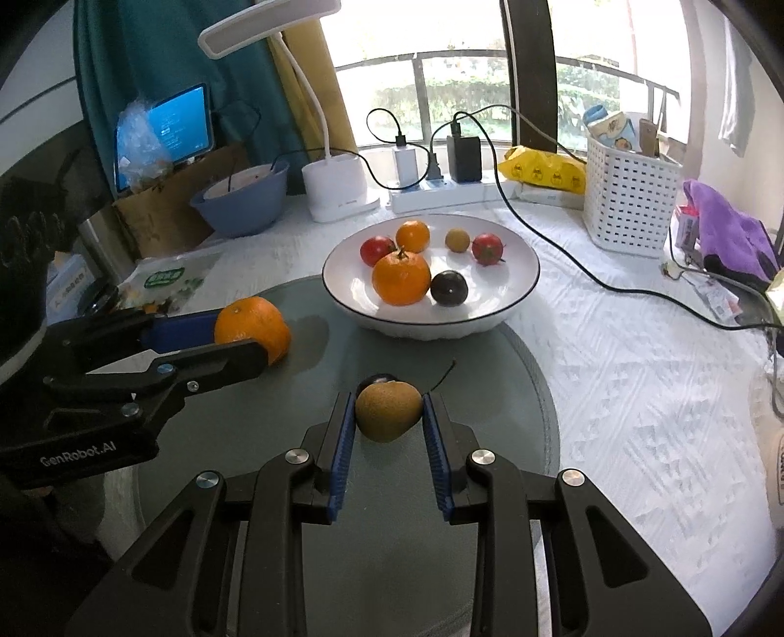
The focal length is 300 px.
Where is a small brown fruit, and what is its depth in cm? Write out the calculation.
Location: (387, 410)
Opposite edges: (385, 382), (393, 440)
Apparent size = √((393 − 385)² + (440 − 382)²) = 59 px
Real size ≈ 2.3 cm
Distance from the camera = focal length × real size / apparent size = 300 × 2.3 / 59 = 11.7 cm
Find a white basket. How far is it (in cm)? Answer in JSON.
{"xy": [630, 191], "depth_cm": 20.5}
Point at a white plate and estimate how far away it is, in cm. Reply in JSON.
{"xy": [496, 288], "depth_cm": 23.2}
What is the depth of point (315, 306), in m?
0.258
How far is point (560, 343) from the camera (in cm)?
19.0
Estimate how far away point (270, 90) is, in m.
0.350
